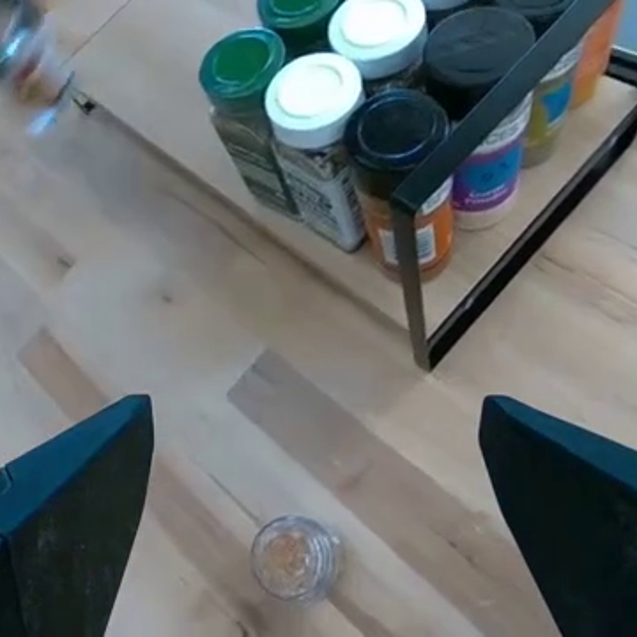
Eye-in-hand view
Question: If the green-lidded jar seen at x=245, y=59 is nudged a bit to the left in the camera view, does the horizontal gap between it and the small spice jar seen at x=370, y=45 shrink?
Answer: no

Question: In the camera image, the small spice jar seen at x=370, y=45 is present on which side of the green-lidded jar seen at x=245, y=59: right or left?
Answer: right

